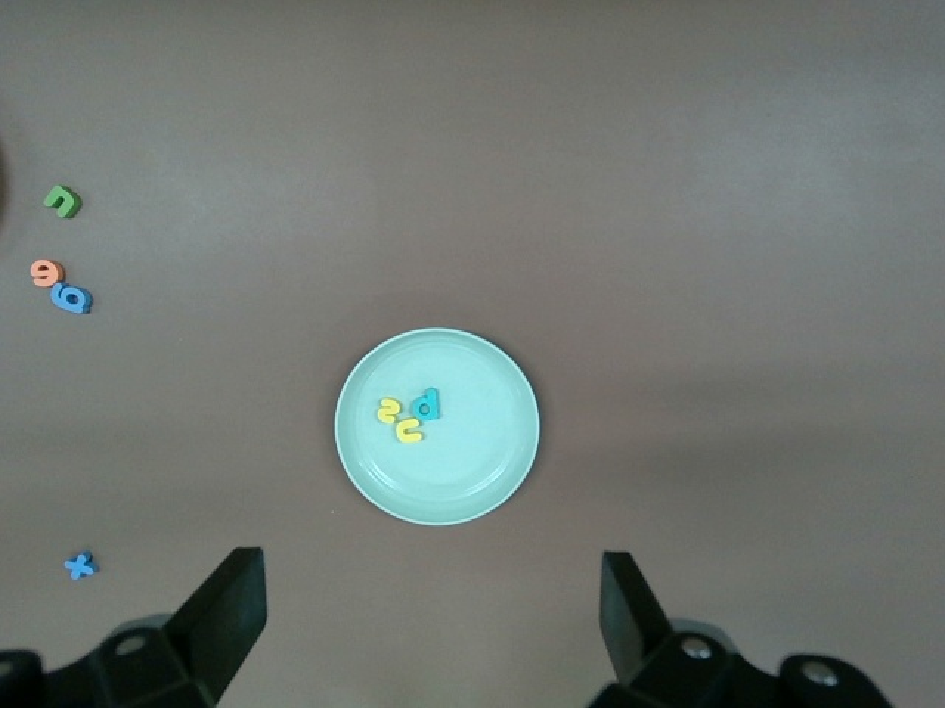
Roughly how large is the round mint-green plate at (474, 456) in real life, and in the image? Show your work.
Physical size ≈ 19.9 cm
Edge pixels: (335, 427), (539, 427)
Size in pixels = 539 − 335 = 204 px
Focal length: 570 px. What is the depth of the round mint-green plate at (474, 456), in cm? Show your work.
Depth = focal length × physical size ÷ size in pixels = 570 × 19.9 ÷ 204 = 55.6 cm
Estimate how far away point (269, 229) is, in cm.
54.7
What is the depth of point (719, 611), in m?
0.618
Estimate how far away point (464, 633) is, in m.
0.620
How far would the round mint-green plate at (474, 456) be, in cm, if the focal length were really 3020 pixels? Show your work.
Depth = focal length × physical size ÷ size in pixels = 3020 × 19.9 ÷ 204 = 294.6 cm
